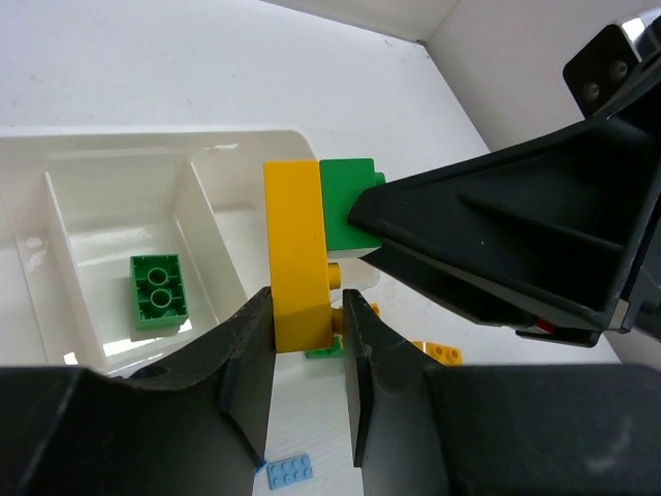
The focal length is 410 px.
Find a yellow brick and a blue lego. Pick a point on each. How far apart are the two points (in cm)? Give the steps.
Yellow brick: at (292, 183), depth ≈ 13.7 cm
Blue lego: at (292, 470), depth ≈ 28.2 cm
Offset across the image ≈ 17.7 cm
Depth offset = 28.2 − 13.7 = 14.5 cm
Total distance = √(offset across the image² + depth offset²) = √(17.7² + 14.5²) = 22.9 cm
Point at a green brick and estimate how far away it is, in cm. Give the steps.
Pixel: (159, 293)
Edges: (154, 256), (163, 326)
Span in pixels = √((163 − 154)² + (326 − 256)²) = 71 px
Physical span ≈ 5.0 cm
Depth = focal length × physical span ÷ span in pixels = 410 × 5.0 ÷ 71 = 28.9 cm
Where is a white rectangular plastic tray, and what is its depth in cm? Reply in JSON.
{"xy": [93, 200], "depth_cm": 27.1}
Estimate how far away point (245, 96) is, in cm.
44.4
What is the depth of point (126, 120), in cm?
35.3
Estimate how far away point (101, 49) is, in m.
0.38
